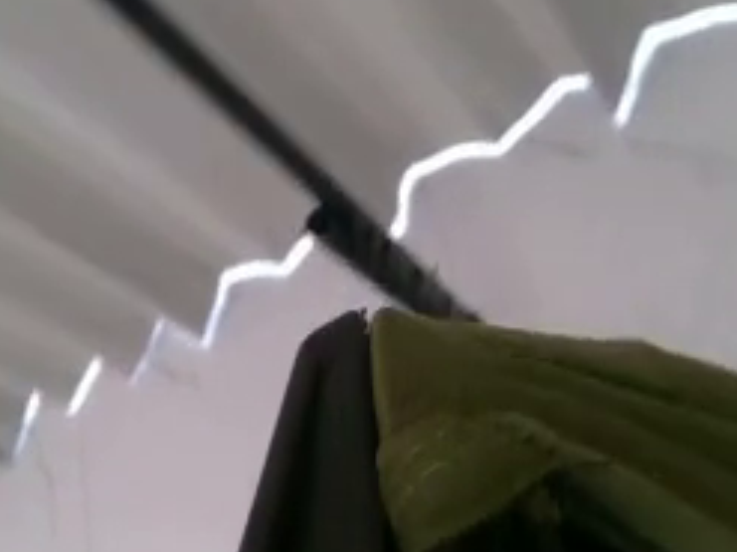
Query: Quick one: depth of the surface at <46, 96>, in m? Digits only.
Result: 1.326
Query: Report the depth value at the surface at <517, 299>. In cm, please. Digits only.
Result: 144.5
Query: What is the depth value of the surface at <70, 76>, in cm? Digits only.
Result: 130.5
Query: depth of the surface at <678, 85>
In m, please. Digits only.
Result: 1.465
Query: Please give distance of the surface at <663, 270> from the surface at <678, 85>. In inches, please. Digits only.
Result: 11.6
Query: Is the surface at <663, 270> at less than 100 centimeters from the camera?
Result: Nope.
